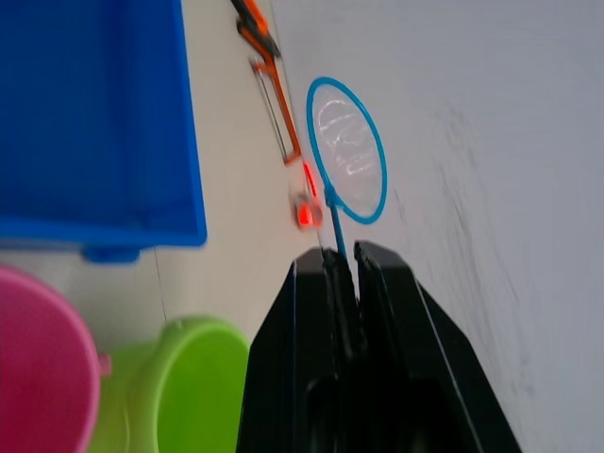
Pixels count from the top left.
> Less than 10 inches between the lens and pixel 535,247? (Y/N)
N
> Say the depth of pixel 177,160. [inches] Use a full sentence.
Relative to the camera, pixel 177,160 sits at a depth of 10.0 inches.
> What's the length of the vector from pixel 417,298 to pixel 293,157 (inches)? Use a full sentence.
From pixel 417,298 to pixel 293,157 it is 21.2 inches.
> Measure the straight-line distance from pixel 490,196 to pixel 511,230. [inches] Use a full sentence.
Pixel 490,196 and pixel 511,230 sit about 2.3 inches from each other.
> Judging from the image, how far is pixel 310,255 from pixel 177,160 (inches)? Use a full sentence.
The Euclidean distance from pixel 310,255 to pixel 177,160 measures 7.8 inches.
